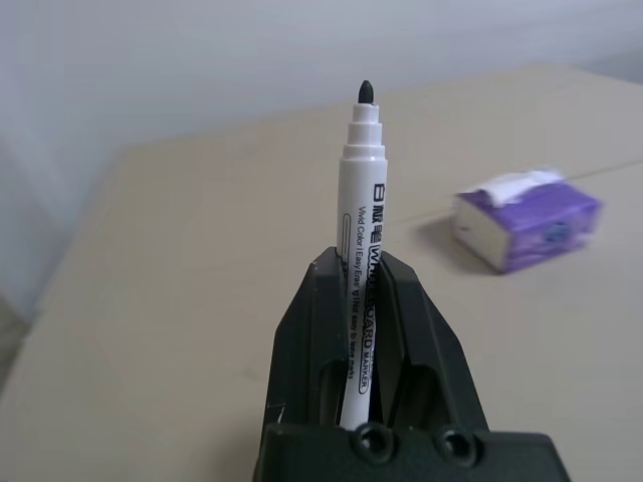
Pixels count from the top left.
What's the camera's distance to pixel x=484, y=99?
About 882 millimeters.
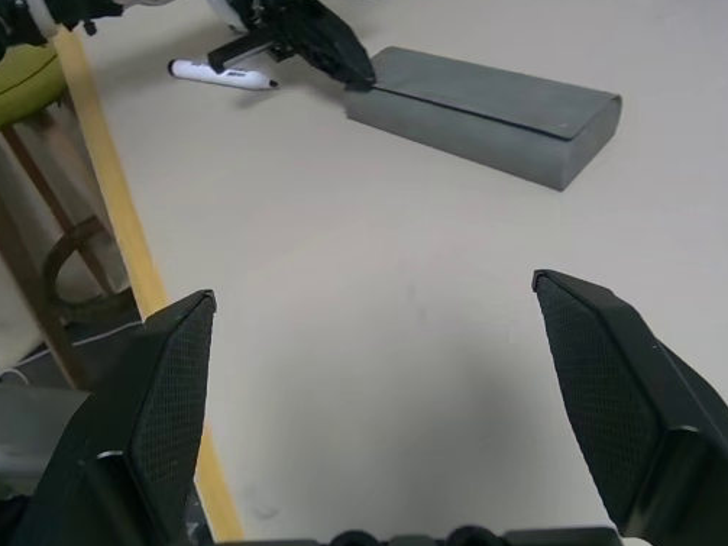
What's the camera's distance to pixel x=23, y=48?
About 792 millimeters.
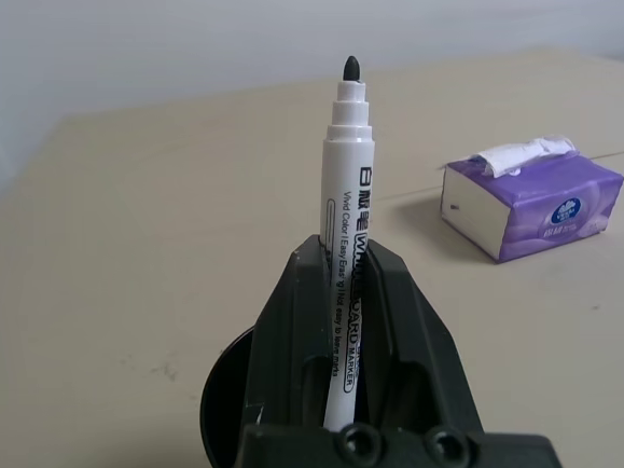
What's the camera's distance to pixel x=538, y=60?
About 955 millimeters.
